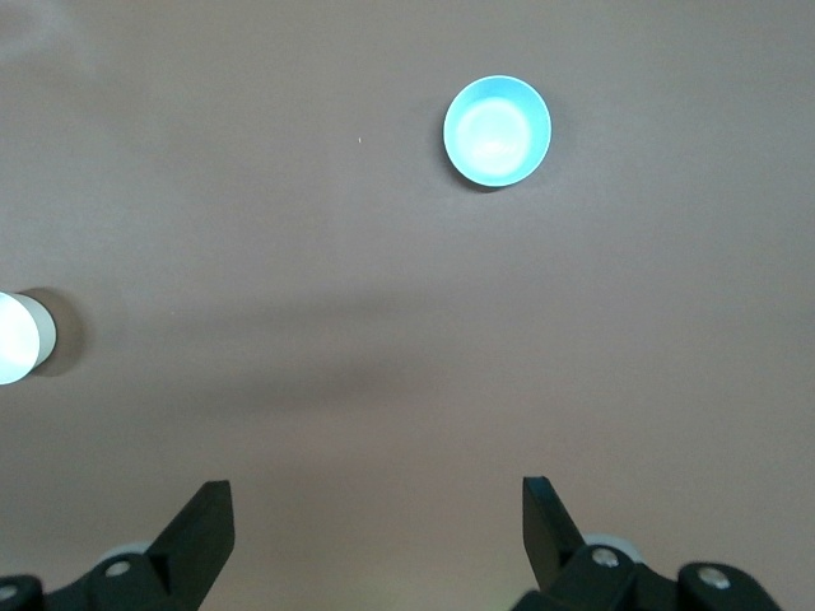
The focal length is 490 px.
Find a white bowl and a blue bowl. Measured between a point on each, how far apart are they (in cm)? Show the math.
White bowl: pixel (15, 336), depth ~ 59.4 cm
Blue bowl: pixel (497, 131), depth ~ 58.6 cm
Difference in the image plane ~ 63.3 cm
Depth difference = 59.4 - 58.6 = 0.8 cm
Distance = sqrt(difference in the image plane**2 + depth difference**2) = sqrt(63.3**2 + 0.8**2) = 63.3 cm
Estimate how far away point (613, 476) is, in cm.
64.7
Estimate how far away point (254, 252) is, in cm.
61.9
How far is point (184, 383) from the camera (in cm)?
64.9
